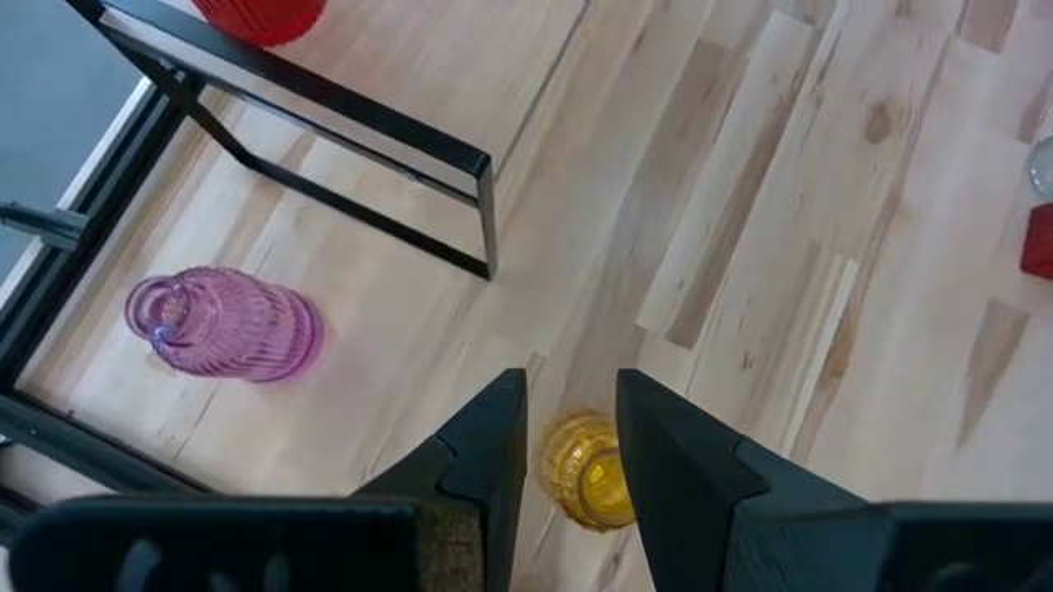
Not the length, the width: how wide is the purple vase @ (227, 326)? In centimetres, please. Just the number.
5.8

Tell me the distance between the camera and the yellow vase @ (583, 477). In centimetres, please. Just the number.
25.8

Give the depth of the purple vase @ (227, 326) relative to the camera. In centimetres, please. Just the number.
27.5

